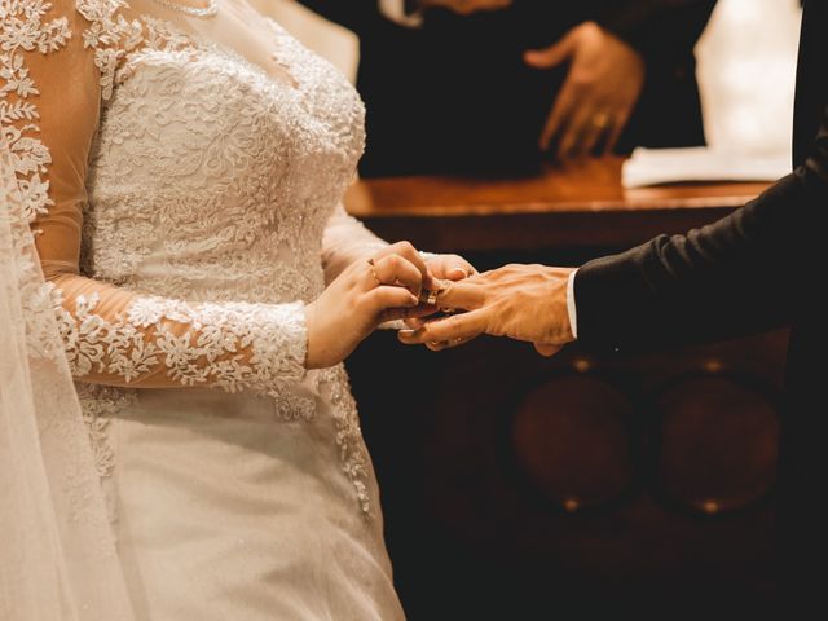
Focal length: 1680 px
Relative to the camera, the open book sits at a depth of 8.3 feet.
